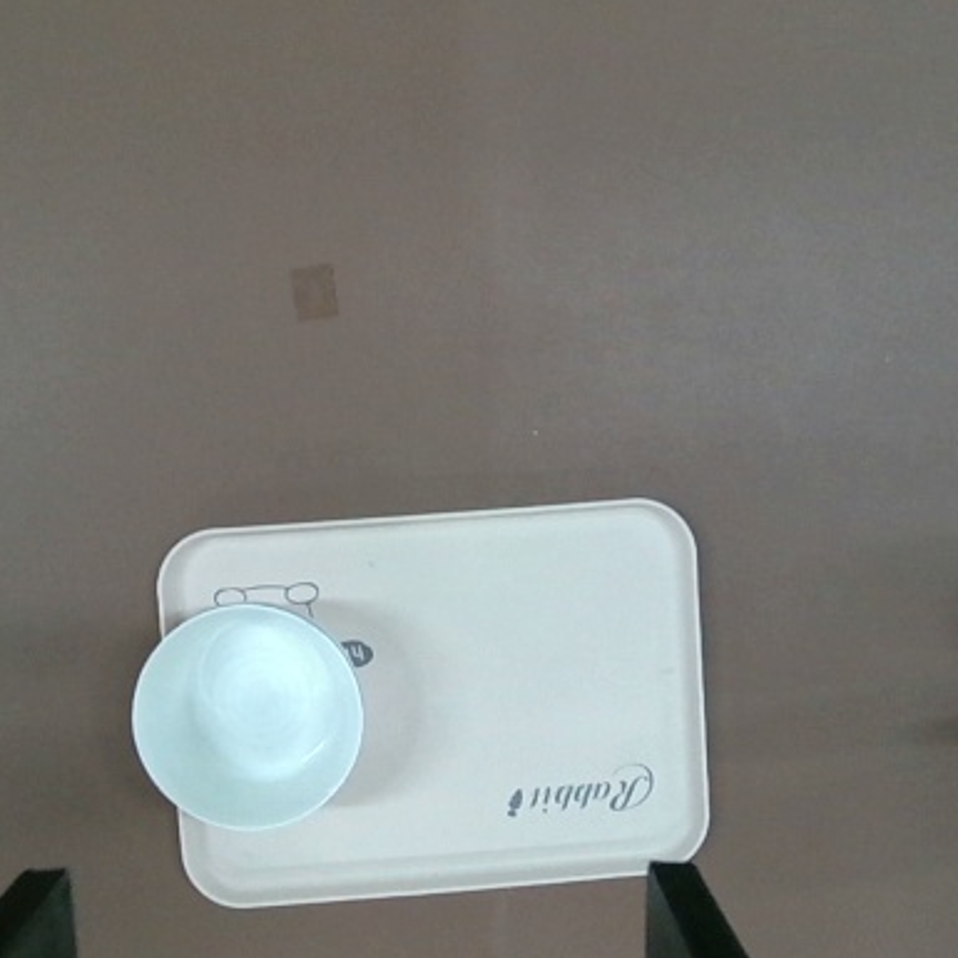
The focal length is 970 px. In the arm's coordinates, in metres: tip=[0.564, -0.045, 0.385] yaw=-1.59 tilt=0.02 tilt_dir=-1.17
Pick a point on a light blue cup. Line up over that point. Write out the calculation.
Light blue cup: at (250, 705)
Where the gripper would land: (398, 572)
Gap right in the picture ≈ -0.085 m
Gap up in the picture ≈ -0.072 m
Picture right, in the arm's axes = (cos(yaw), sin(yaw)) = (cos(-1.59), sin(-1.59)) = (-0.019, -1.000)
Picture up, in the arm's axes = (-sin(yaw), cos(yaw)) = (1.000, -0.019)
Move = gap right × picture right + gap up × picture up = -0.085 × (-0.019, -1.000) + (-0.072) × (1.000, -0.019) = (-0.070, 0.086) m
Target = tip + move = (0.564, -0.045) + (-0.070, 0.086) = (0.494, 0.041) m
Length of the move = √((-0.070)² + 0.086²) = 0.111 m
Lined up already (within 0.02 m)? 0.111 ≥ 0.02, so no
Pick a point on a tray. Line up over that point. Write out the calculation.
Tray: at (521, 643)
Where the gripper would land: (398, 572)
Gap right in the picture ≈ 0.070 m
Gap up in the picture ≈ -0.043 m
Picture right, in the arm's axes = (cos(yaw), sin(yaw)) = (cos(-1.59), sin(-1.59)) = (-0.019, -1.000)
Picture up, in the arm's axes = (-sin(yaw), cos(yaw)) = (1.000, -0.019)
Move = gap right × picture right + gap up × picture up = 0.070 × (-0.019, -1.000) + (-0.043) × (1.000, -0.019) = (-0.044, -0.069) m
Target = tip + move = (0.564, -0.045) + (-0.044, -0.069) = (0.520, -0.114) m
Length of the move = √((-0.044)² + (-0.069)²) = 0.082 m
Lined up already (within 0.02 m)? 0.082 ≥ 0.02, so no
